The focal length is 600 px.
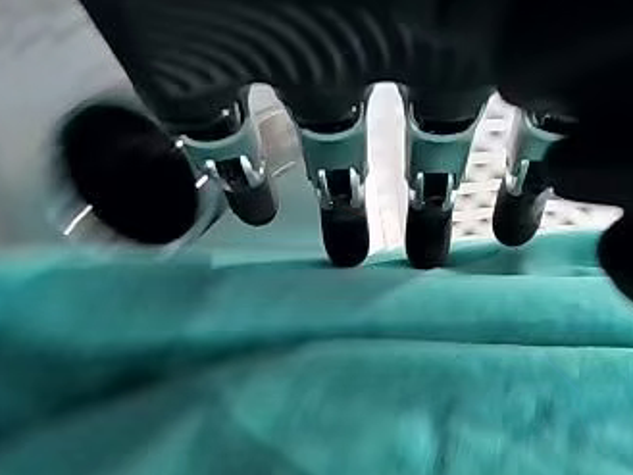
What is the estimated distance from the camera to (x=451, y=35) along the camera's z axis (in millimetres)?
73

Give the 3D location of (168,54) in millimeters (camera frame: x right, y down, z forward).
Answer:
(-20, -25, 93)

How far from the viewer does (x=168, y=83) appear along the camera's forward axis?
99 mm

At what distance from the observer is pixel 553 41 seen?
0.206ft

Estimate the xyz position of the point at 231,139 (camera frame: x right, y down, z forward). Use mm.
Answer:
(-18, -21, 146)

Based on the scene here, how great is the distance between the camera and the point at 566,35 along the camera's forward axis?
61mm

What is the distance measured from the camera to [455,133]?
0.130 metres

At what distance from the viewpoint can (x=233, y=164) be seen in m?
0.155

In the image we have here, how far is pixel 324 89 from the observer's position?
0.314ft

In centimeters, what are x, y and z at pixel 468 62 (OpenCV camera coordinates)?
(1.9, -2.2, 7.7)

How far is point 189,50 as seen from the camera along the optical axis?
0.300 feet

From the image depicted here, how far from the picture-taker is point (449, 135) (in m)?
0.132
